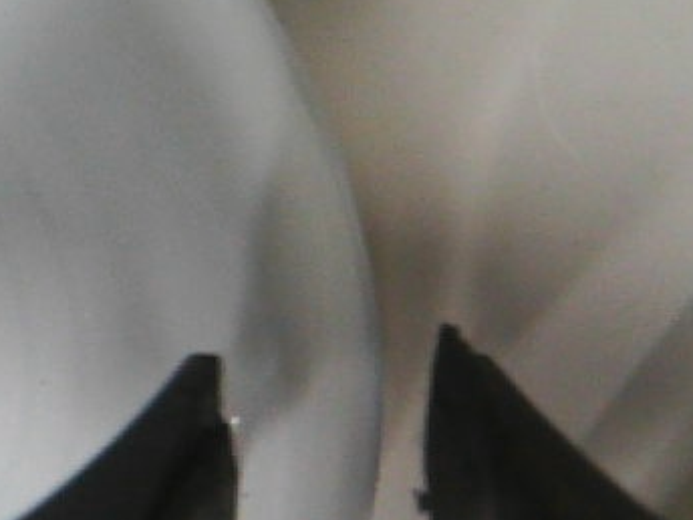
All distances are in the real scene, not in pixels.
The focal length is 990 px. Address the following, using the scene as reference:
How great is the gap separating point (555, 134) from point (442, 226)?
19mm

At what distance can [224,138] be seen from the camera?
0.126m

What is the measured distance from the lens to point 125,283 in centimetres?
13.2

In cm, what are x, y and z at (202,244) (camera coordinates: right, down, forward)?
(-1.9, -0.2, 13.0)

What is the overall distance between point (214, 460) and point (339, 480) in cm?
3.6

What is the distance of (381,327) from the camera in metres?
0.136

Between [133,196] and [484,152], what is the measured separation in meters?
0.046

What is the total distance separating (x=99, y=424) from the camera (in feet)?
0.450

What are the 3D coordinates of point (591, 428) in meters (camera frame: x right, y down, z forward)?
(0.034, 0.023, 0.139)

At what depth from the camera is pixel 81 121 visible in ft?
0.412

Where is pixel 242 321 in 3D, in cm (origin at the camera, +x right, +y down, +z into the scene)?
(-1.4, 0.8, 13.2)

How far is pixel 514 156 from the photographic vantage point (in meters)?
0.129

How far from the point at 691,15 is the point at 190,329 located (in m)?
0.077

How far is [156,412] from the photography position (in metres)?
0.105

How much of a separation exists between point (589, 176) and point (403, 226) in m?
0.025

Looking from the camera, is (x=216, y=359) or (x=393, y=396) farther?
(x=393, y=396)

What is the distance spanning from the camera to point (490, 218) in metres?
0.132

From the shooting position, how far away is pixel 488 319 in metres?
0.135

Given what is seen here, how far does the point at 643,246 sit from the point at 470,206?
0.078 ft
